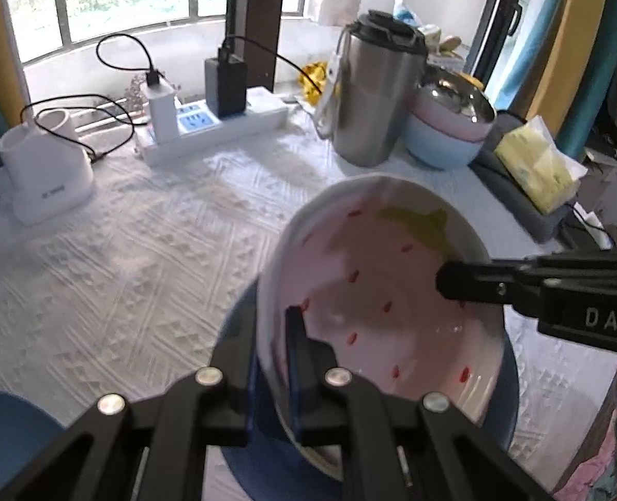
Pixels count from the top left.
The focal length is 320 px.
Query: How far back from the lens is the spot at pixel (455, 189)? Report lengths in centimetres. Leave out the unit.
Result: 36.0
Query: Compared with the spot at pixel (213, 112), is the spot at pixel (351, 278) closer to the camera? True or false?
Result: True
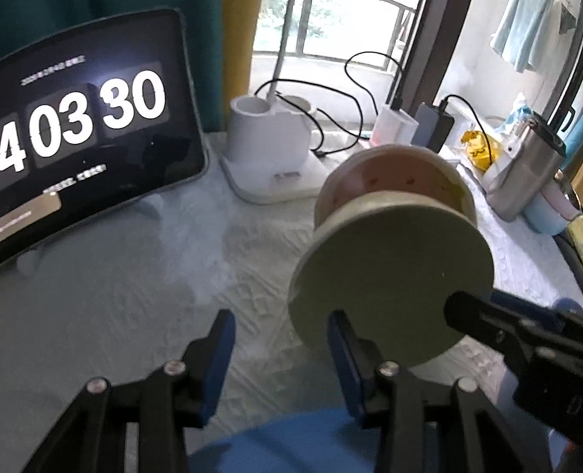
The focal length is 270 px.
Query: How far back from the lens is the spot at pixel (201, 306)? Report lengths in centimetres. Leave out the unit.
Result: 17.1
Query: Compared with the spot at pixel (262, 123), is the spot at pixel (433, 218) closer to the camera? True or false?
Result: True
